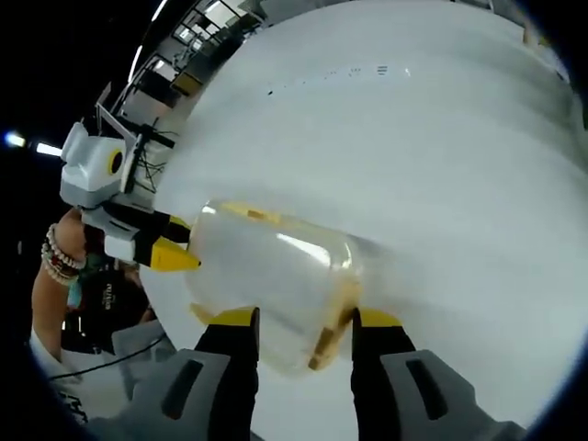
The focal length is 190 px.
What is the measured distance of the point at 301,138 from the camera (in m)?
0.241

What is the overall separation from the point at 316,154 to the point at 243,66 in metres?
0.532

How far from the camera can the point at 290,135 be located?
0.828 ft

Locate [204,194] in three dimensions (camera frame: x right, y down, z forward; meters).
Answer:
(-0.186, -0.057, 0.339)

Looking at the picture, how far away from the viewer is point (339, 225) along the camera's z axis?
7.44 inches

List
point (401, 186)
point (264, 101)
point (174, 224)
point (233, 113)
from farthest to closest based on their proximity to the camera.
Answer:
point (233, 113) > point (264, 101) > point (174, 224) > point (401, 186)

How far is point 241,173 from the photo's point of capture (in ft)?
0.947

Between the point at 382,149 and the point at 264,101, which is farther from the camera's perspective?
the point at 264,101

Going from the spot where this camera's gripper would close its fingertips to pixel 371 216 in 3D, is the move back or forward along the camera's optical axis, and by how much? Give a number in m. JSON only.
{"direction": "forward", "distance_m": 0.047}

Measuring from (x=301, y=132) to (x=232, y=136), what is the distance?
17.1 cm

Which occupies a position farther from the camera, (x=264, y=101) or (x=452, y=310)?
(x=264, y=101)

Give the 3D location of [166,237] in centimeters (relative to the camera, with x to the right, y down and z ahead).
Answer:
(-15.7, 1.6, 18.7)

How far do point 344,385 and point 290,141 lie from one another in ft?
0.986

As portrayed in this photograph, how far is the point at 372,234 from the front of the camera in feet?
0.559

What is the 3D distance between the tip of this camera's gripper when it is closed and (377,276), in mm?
65

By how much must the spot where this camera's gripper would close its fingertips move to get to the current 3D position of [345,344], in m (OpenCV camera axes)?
(0.031, 0.060, 0.029)

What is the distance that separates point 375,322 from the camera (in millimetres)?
85

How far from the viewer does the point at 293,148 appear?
0.800 feet

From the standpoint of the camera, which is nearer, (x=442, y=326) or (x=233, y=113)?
(x=442, y=326)

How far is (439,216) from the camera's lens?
0.141 m

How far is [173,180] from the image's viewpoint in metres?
0.473

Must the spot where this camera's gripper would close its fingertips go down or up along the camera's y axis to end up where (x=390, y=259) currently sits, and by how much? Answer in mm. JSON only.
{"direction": "up", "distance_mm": 24}

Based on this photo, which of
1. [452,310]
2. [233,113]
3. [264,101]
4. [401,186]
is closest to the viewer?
[452,310]

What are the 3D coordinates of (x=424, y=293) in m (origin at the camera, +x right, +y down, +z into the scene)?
(0.104, 0.059, 0.134)

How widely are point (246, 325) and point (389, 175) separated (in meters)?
0.173

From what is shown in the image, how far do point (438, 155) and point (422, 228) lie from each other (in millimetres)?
77

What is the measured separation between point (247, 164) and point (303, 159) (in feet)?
0.338
